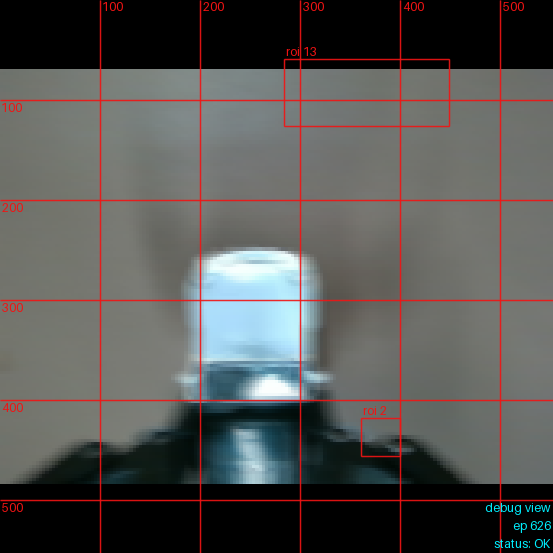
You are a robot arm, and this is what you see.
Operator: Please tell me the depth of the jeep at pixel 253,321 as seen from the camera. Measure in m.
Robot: 0.133
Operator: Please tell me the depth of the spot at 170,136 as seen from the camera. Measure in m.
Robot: 0.148
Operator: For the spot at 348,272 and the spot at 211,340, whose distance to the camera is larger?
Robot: spot at 348,272
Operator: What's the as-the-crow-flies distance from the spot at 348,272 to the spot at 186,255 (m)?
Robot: 0.078
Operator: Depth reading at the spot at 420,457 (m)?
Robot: 0.101
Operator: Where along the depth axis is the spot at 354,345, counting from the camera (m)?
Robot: 0.169
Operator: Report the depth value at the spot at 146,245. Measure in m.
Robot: 0.158
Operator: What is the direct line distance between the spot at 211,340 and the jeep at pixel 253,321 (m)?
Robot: 0.019
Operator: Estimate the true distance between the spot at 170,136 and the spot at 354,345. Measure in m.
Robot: 0.131
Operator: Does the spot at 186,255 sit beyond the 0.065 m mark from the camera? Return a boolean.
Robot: True
